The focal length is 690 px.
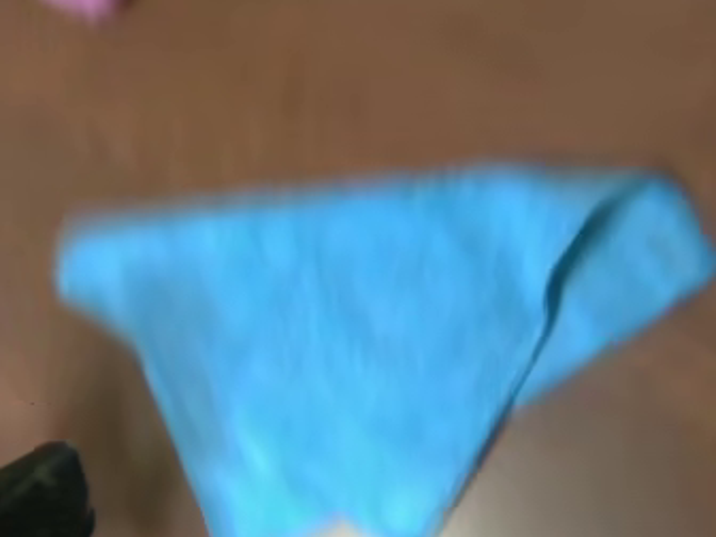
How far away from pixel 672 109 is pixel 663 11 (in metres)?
0.053

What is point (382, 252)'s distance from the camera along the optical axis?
37.6 centimetres

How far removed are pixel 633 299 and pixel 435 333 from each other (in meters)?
0.098

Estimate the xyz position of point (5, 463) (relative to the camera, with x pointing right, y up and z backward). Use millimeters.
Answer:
(-228, -126, -468)

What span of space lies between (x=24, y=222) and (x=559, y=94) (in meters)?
0.377

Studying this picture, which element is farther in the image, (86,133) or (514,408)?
(86,133)

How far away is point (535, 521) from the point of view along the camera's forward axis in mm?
319

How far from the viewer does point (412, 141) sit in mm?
381

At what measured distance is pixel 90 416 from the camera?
0.444 metres

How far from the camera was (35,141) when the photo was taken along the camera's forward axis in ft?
1.687

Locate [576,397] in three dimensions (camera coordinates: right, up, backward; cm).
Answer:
(10.3, -6.0, -32.0)

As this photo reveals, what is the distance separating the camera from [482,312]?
34.4cm

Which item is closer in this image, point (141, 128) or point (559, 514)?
point (559, 514)

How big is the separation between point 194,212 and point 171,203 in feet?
0.066

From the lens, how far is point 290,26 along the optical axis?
0.433m

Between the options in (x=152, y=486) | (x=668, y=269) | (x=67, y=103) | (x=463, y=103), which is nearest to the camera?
(x=668, y=269)

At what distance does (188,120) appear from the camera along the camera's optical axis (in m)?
0.454

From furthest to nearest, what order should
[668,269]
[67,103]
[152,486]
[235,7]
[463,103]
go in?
[67,103]
[235,7]
[152,486]
[463,103]
[668,269]

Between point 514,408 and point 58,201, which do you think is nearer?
point 514,408

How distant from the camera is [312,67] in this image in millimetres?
420

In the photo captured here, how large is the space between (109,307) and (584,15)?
0.334 metres

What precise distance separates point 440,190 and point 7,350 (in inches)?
12.61

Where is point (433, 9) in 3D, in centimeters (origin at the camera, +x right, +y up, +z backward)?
(4.4, 14.9, -39.1)
